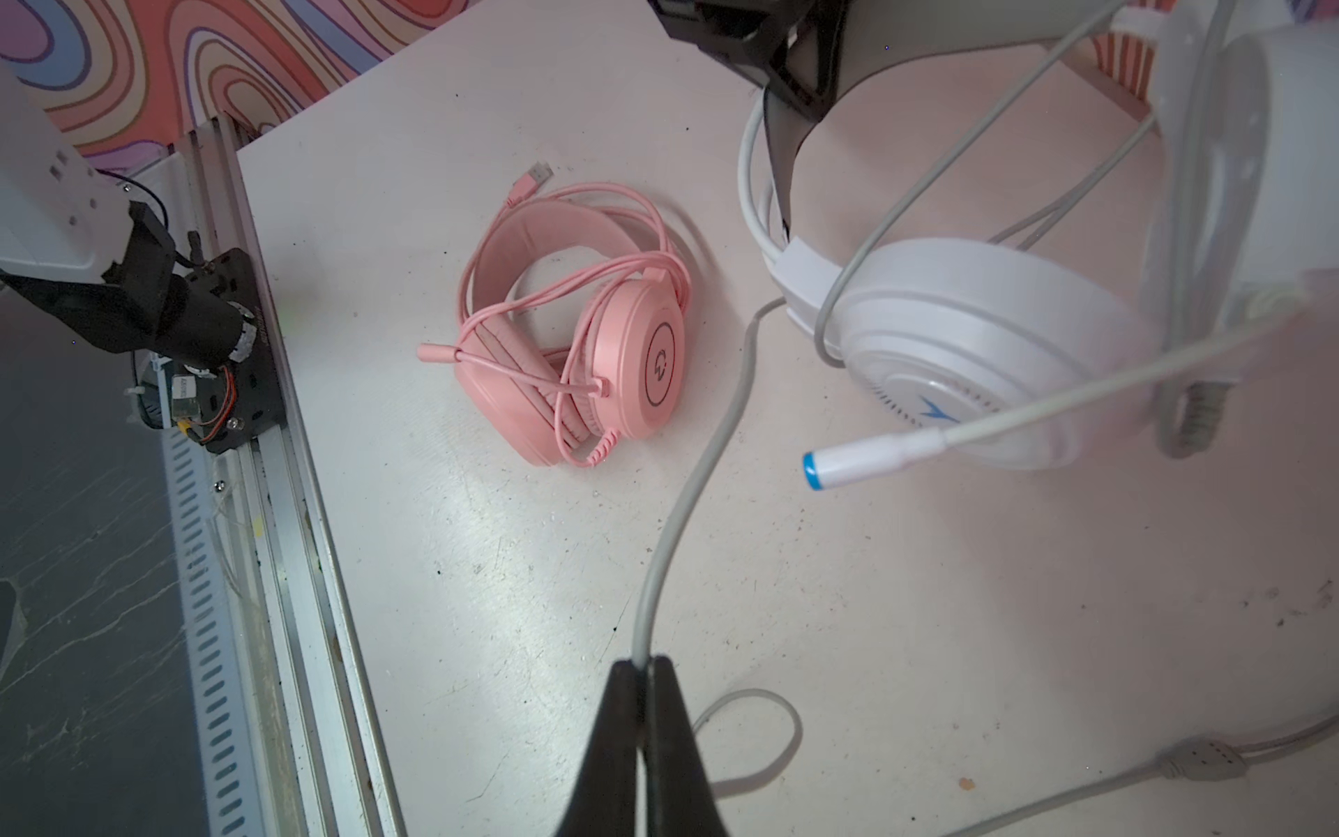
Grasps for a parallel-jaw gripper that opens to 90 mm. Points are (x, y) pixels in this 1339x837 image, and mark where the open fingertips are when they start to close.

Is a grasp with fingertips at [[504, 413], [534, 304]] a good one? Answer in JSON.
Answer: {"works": true}

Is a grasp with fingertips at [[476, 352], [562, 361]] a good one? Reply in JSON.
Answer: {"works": false, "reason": "finger_hits_object"}

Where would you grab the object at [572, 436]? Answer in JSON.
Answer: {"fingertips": [[504, 402], [532, 313]]}

